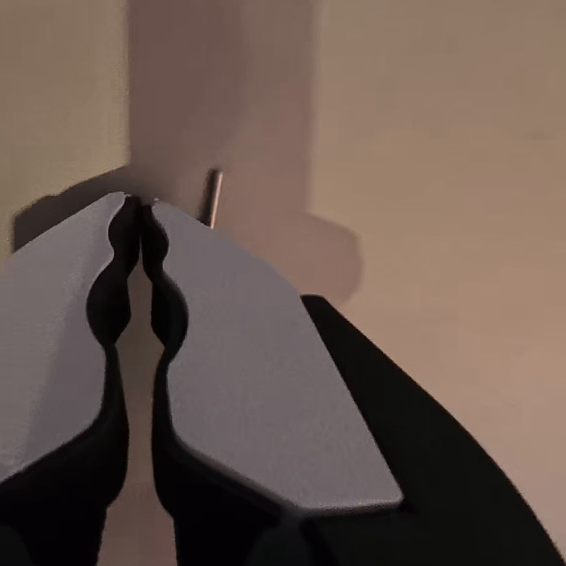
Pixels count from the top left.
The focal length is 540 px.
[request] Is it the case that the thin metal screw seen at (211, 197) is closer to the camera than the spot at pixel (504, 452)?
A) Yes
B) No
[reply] A
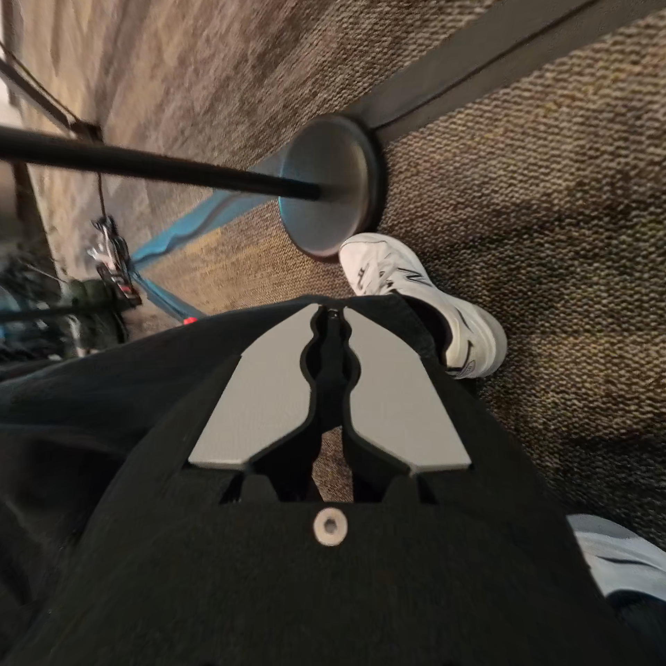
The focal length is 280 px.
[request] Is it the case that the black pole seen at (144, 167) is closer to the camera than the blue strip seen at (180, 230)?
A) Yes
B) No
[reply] A
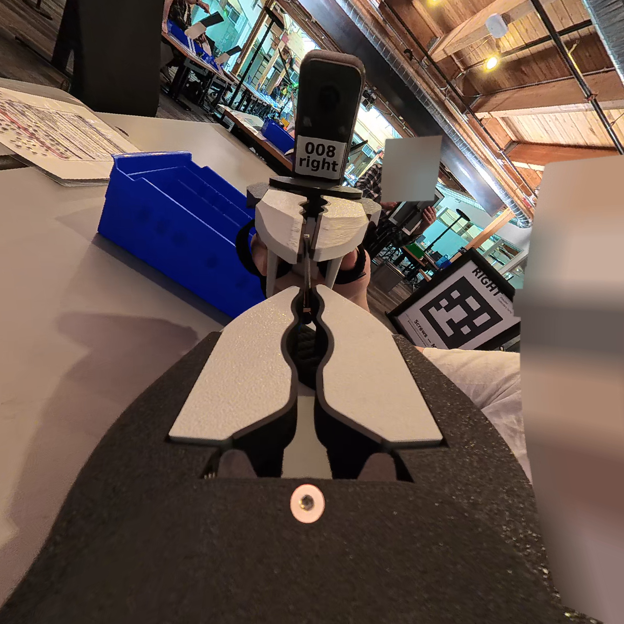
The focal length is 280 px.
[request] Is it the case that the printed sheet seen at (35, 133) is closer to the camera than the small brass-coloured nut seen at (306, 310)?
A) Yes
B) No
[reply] B
